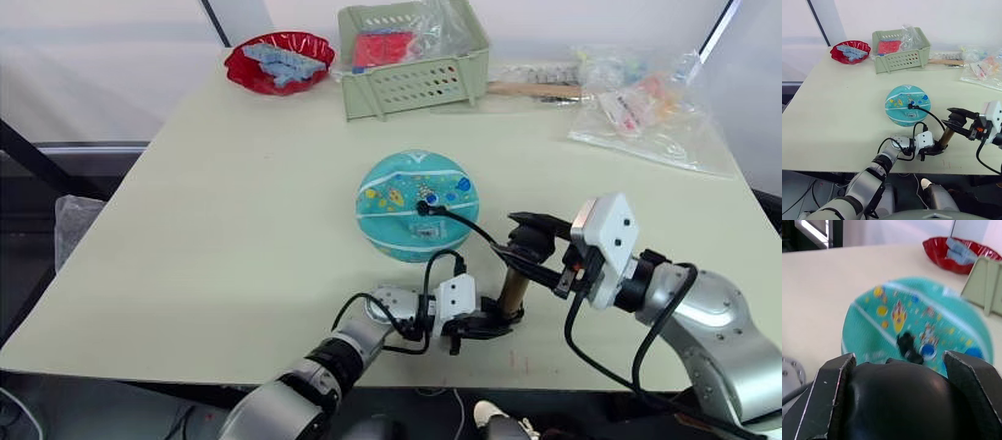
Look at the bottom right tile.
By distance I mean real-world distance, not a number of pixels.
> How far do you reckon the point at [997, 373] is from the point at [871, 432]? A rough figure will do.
Roughly 4 centimeters
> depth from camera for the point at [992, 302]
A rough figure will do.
Roughly 52 centimeters
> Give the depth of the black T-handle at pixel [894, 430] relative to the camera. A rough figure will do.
Roughly 6 centimeters
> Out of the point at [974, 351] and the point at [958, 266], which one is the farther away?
The point at [958, 266]
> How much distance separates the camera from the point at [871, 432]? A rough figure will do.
Roughly 6 centimeters
